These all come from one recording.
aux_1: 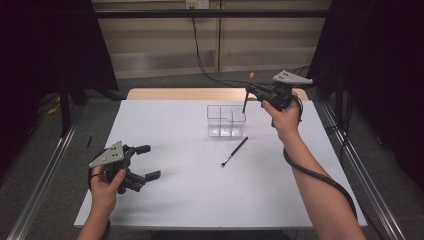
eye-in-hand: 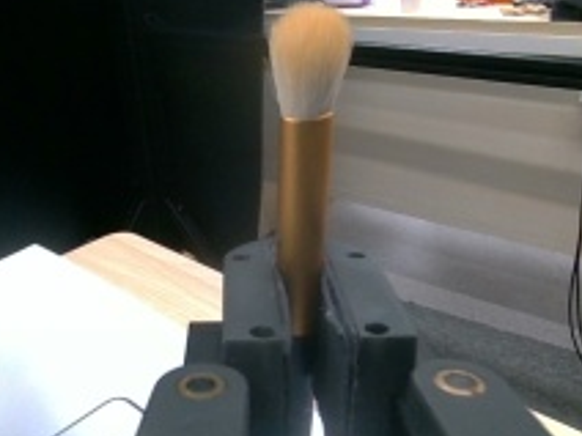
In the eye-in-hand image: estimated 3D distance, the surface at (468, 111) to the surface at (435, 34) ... 0.9 ft
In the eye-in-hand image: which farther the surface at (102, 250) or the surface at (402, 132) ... the surface at (402, 132)
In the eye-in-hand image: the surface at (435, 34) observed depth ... 3.9 ft
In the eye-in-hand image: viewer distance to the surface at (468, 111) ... 4.5 ft
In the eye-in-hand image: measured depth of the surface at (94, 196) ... 5.0 ft
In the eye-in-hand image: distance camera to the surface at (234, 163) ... 4.4 ft
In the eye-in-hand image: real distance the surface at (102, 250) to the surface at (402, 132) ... 3.4 ft
